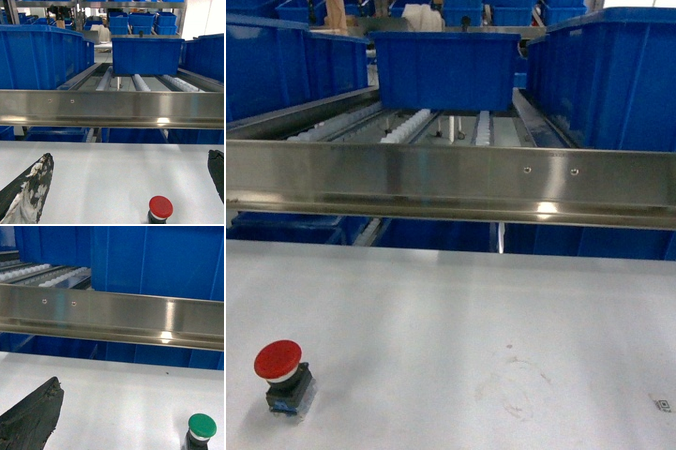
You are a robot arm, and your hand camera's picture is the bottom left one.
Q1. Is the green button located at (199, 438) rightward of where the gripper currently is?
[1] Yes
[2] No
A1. [1]

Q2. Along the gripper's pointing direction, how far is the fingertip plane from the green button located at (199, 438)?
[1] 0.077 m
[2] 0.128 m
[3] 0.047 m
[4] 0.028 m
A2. [2]

